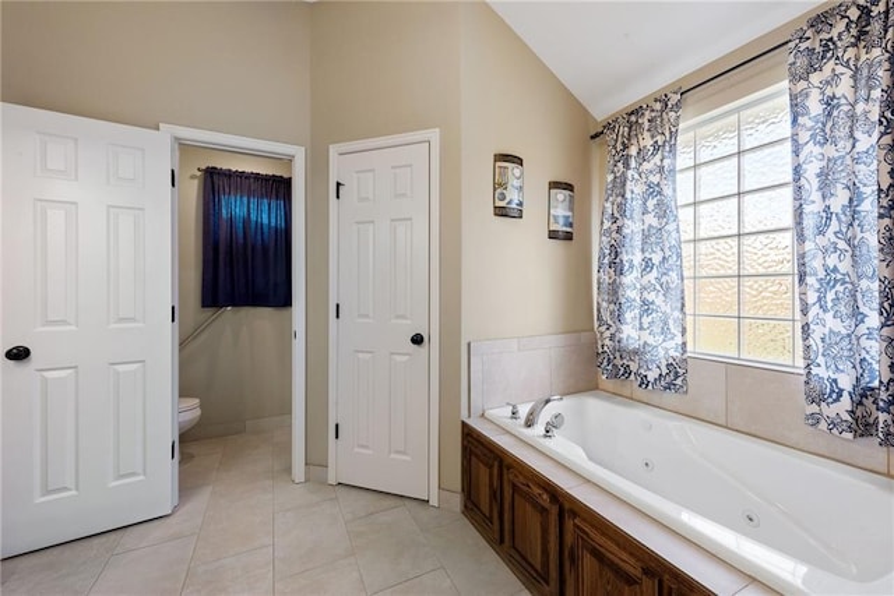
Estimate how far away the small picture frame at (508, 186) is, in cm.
222.5
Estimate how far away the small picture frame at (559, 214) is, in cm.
245.7
